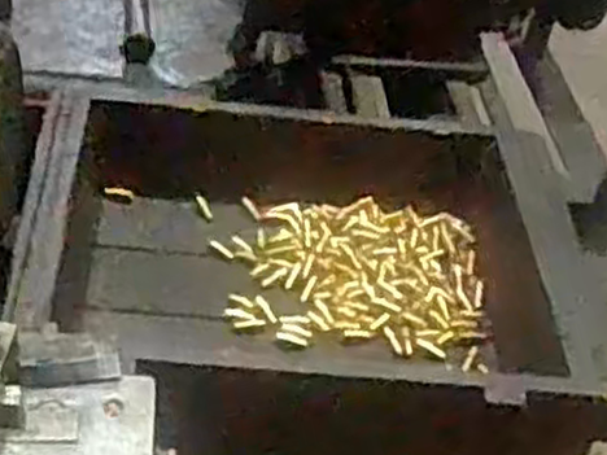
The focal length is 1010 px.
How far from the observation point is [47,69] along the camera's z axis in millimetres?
915

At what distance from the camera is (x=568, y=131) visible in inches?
49.72

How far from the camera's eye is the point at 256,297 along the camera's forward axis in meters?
0.839

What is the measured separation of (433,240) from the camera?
3.007 feet

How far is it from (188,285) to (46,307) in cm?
19.7

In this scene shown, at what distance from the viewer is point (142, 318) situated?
81.9cm

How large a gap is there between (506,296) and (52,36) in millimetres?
489

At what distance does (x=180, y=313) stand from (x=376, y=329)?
16.1 cm

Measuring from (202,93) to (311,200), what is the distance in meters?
0.143

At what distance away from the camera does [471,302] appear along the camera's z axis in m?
0.871

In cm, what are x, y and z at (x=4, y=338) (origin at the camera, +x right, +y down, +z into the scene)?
(-15.3, 5.7, 50.2)

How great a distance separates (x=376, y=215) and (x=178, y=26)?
27.6 cm

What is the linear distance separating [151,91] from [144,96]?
0.034 feet

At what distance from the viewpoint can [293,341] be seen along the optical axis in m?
0.808

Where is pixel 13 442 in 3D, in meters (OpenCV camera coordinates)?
(-0.150, 0.111, 0.508)

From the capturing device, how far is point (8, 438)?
508mm

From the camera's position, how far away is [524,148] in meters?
0.870

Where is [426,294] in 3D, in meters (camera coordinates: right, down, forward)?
(0.103, 0.057, 0.867)
